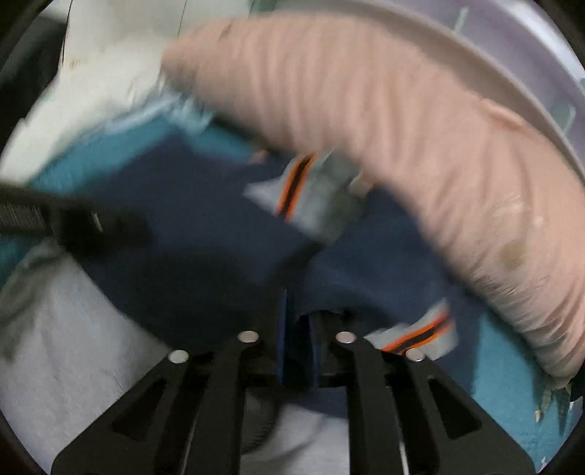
From the lens, pixel (148, 192) is about 203mm away.
Looking through the camera, pixel (274, 196) is about 239mm away.
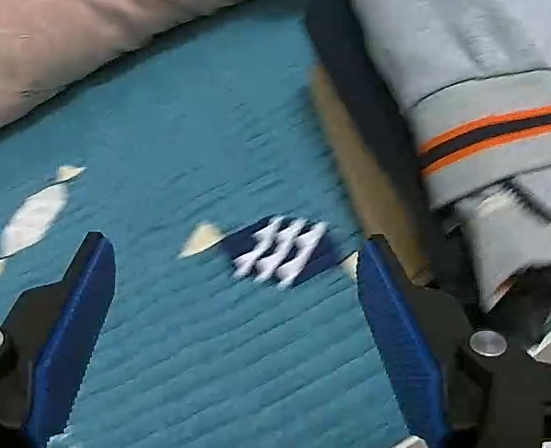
From the lens, pixel (190, 314) is about 416mm away.
Looking through the camera, pixel (516, 10) is about 306mm away.
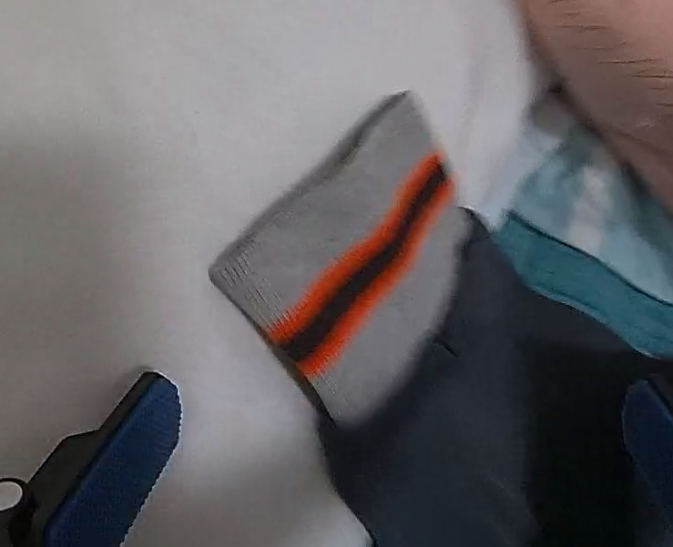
From the lens, pixel (662, 105) is about 203mm away.
Looking through the camera, pixel (527, 244) is about 229mm away.
